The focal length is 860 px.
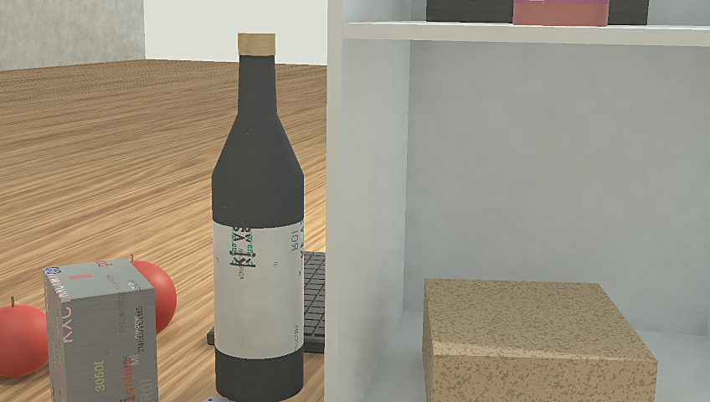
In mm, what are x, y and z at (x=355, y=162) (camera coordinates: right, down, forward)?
(0, -27, 617)

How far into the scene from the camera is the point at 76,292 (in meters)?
0.578

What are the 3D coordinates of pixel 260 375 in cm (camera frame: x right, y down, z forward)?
(-7.8, 14.4, 70.5)

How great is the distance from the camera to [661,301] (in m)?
0.854

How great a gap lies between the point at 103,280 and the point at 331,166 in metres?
0.184

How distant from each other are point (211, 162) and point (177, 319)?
97.6cm

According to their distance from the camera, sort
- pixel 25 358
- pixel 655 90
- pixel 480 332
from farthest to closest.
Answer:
pixel 655 90 → pixel 25 358 → pixel 480 332

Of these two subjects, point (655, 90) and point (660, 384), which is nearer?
point (660, 384)

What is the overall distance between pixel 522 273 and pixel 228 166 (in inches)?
13.82

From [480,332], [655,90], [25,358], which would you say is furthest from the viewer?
[655,90]

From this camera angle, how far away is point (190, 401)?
71.2 centimetres

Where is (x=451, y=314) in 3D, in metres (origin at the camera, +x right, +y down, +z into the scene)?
(0.078, 0.092, 0.692)

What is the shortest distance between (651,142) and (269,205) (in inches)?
15.28

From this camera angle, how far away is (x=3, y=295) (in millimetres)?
969

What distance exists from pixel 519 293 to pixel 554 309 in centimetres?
4.6

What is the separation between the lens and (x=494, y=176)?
0.862 meters

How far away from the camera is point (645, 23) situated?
72.1cm

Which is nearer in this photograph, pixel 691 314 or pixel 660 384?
pixel 660 384

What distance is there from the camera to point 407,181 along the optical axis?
0.881 meters

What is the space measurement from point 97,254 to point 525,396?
2.302ft

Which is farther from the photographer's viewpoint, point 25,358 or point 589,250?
point 589,250

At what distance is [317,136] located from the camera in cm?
224.7

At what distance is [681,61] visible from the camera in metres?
0.804
